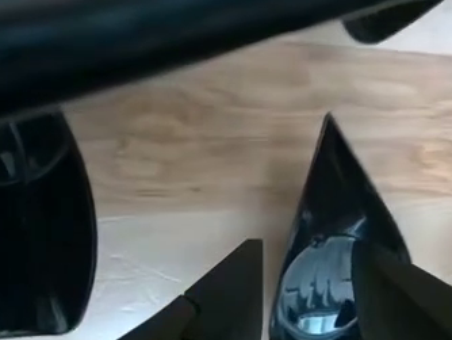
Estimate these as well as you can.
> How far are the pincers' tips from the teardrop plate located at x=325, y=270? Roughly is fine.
2 cm
